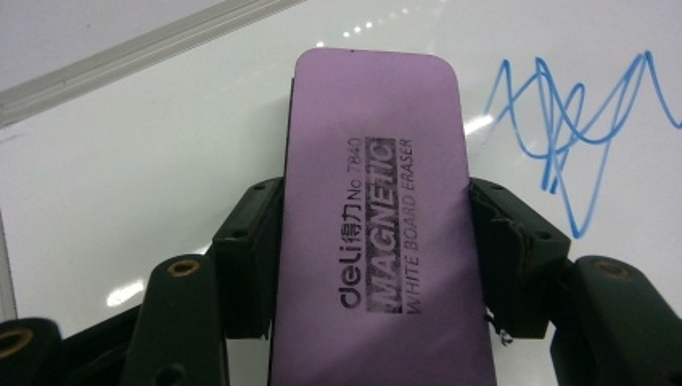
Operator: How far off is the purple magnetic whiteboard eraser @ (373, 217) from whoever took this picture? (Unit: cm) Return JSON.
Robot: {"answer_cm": 8.4}
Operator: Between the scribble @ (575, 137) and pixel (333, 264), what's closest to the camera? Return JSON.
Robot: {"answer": "pixel (333, 264)"}
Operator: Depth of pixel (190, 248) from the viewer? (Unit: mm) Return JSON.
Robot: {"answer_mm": 122}
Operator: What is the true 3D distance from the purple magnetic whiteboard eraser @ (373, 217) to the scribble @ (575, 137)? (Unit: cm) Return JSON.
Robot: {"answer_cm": 9.7}
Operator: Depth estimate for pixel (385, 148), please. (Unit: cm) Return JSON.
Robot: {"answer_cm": 9.0}
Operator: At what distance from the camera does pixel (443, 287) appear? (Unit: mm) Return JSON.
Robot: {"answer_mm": 80}
